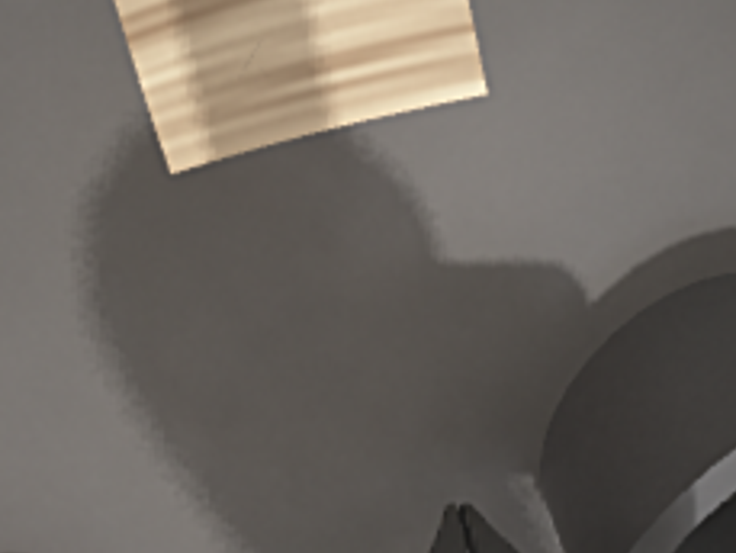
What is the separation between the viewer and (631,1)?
0.104 meters

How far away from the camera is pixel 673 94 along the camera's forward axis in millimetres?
112

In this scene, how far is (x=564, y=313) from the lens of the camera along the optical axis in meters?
0.132

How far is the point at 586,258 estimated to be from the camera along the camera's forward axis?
0.127 metres

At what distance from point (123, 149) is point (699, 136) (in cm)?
11.8

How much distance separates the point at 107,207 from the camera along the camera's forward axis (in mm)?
116

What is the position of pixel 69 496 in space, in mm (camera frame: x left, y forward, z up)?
(83, 148, -60)

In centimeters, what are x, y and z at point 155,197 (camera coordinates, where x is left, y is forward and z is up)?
(4.2, 11.6, 1.6)

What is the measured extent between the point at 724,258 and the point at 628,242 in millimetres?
28

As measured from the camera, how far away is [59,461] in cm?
14.3

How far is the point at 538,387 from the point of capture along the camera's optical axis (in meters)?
0.140

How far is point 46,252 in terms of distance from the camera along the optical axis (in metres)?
0.119

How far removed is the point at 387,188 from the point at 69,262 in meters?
0.069

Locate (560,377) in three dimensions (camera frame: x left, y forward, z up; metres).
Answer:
(-0.046, 0.139, -0.023)

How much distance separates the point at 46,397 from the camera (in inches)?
5.28
